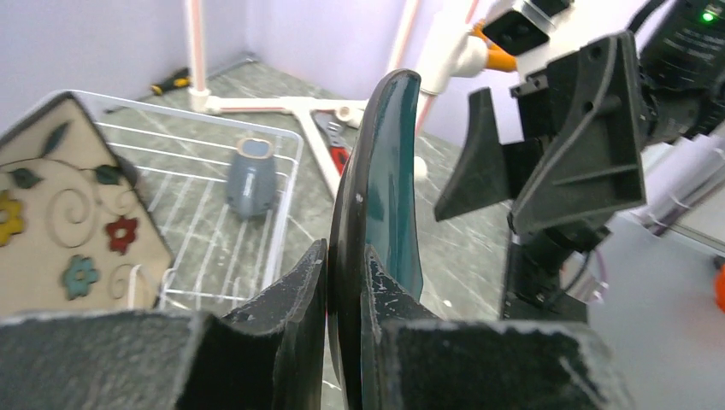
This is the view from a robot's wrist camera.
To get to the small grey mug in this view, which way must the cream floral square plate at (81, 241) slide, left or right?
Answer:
right
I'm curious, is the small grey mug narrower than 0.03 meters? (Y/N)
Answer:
N
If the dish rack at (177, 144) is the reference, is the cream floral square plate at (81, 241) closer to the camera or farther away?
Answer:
closer
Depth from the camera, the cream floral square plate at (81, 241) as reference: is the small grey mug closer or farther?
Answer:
farther
